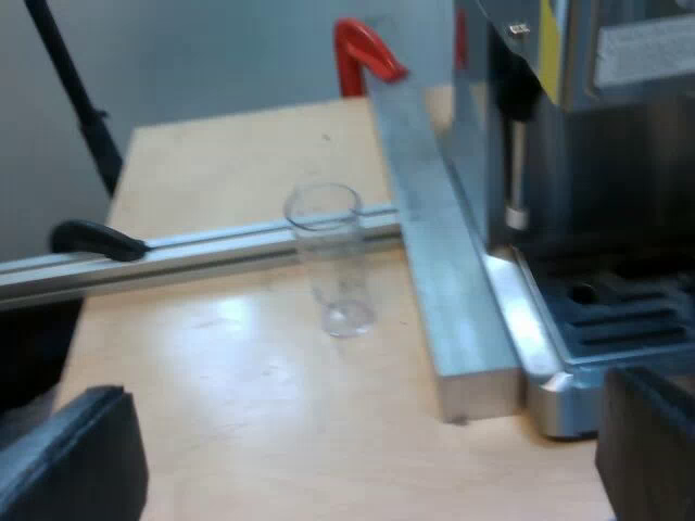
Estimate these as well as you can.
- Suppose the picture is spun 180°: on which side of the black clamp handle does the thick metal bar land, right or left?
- Left
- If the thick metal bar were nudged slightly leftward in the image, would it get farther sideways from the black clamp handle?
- No
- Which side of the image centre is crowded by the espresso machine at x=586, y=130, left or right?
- Right
